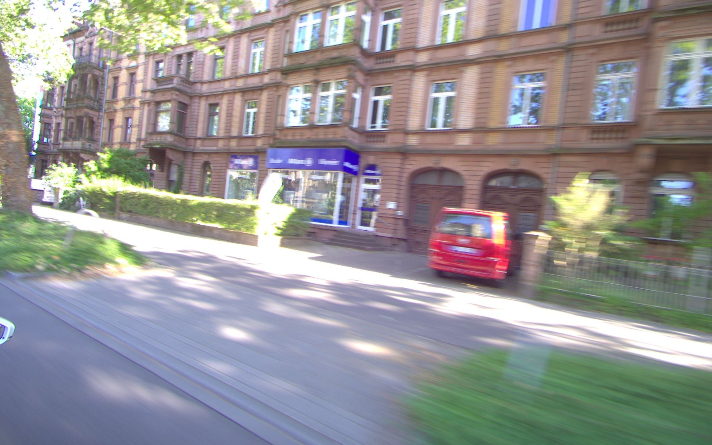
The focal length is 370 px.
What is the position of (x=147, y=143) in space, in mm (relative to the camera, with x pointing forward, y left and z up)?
(25711, 14735, 6006)

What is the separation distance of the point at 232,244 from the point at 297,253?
2515 millimetres

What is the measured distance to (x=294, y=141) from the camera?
61.9 feet

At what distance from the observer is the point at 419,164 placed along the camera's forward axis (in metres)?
16.8

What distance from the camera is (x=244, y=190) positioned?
23.0 meters

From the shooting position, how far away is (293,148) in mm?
18449

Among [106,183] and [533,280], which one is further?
[106,183]

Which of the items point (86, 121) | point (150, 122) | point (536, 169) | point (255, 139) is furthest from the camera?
point (86, 121)

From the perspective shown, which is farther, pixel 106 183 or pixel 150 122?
pixel 150 122

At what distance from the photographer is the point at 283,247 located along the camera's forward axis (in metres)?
13.5

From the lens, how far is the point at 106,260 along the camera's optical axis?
22.5ft

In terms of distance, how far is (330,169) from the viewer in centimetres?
1727

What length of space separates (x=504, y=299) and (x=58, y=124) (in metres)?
45.8

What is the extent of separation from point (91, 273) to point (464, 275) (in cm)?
810

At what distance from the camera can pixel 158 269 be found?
24.4 ft

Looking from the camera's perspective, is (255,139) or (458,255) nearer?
(458,255)

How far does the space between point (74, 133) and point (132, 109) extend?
7518 mm

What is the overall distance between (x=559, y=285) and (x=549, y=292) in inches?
11.8

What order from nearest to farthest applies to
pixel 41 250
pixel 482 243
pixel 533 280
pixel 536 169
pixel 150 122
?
1. pixel 41 250
2. pixel 533 280
3. pixel 482 243
4. pixel 536 169
5. pixel 150 122

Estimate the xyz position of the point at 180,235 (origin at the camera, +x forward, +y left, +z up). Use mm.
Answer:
(14131, 6827, -117)

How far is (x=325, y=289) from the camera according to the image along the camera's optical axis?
7.15 metres

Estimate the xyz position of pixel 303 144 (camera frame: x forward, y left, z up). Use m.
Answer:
(18.13, 2.69, 4.19)

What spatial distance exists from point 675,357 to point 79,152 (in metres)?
41.1
